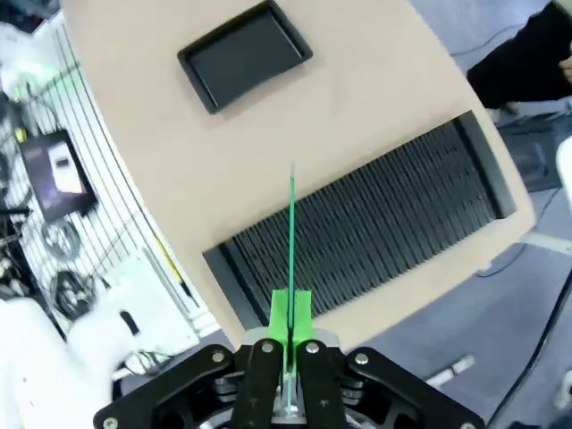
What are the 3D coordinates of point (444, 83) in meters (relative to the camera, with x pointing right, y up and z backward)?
(0.274, 0.241, -0.465)

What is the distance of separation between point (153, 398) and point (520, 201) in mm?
612

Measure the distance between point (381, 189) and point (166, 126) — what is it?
1.244 ft

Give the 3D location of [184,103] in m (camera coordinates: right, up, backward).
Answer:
(-0.178, 0.211, -0.513)

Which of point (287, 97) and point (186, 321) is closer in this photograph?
point (287, 97)

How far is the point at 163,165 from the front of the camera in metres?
0.527

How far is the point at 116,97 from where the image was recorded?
52.3 centimetres

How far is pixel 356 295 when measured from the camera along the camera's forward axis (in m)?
0.489

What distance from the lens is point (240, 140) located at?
51.0cm

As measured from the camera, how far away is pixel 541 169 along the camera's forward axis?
40.64 inches

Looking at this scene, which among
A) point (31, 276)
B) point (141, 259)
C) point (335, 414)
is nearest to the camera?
point (335, 414)

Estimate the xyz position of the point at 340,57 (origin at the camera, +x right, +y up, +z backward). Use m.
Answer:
(0.091, 0.279, -0.481)

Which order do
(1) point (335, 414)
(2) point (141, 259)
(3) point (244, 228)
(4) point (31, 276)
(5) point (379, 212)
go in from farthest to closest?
(4) point (31, 276)
(2) point (141, 259)
(3) point (244, 228)
(5) point (379, 212)
(1) point (335, 414)

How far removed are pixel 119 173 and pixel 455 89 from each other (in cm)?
73.2

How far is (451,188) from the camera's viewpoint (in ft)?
1.503

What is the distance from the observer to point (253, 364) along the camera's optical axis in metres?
0.092

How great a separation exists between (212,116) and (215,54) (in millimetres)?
117

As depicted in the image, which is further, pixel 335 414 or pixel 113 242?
pixel 113 242

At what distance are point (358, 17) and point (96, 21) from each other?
554 millimetres

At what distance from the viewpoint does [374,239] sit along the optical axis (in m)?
0.479

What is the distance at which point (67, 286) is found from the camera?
71.1cm

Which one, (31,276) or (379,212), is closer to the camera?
(379,212)

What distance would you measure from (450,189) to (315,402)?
47.0 cm
